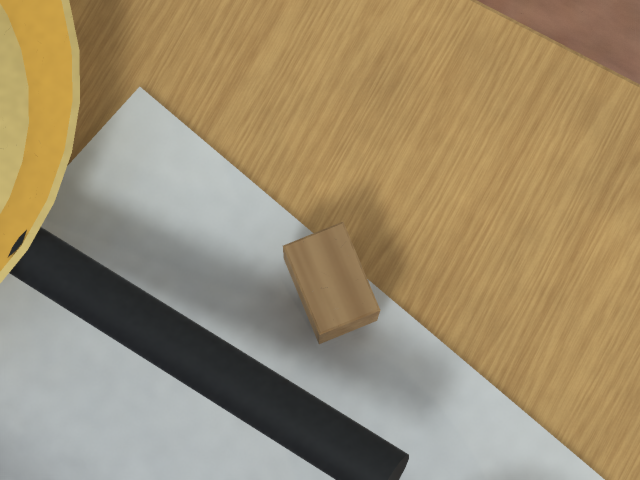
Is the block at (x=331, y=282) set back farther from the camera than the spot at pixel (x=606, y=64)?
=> No
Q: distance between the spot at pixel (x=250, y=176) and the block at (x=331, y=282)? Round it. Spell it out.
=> Seven centimetres
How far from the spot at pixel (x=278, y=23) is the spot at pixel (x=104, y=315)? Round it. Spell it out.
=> Sixteen centimetres
